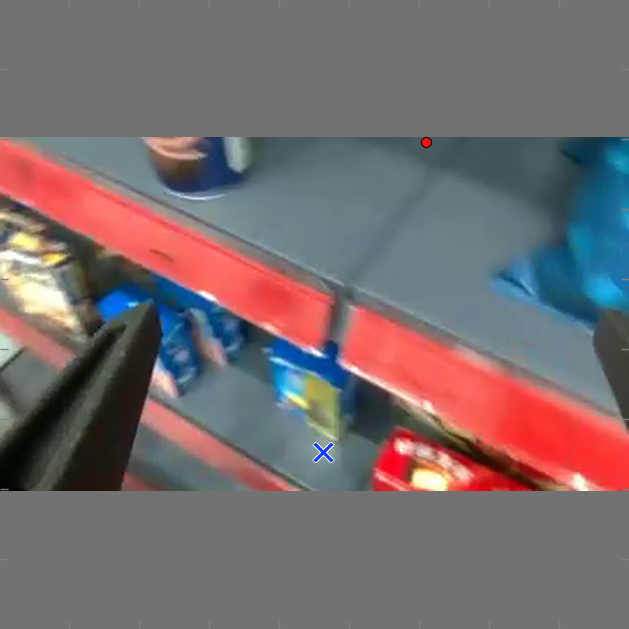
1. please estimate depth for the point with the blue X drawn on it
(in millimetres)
718 mm
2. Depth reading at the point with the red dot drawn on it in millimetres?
399 mm
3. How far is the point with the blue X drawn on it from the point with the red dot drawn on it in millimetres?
441 mm
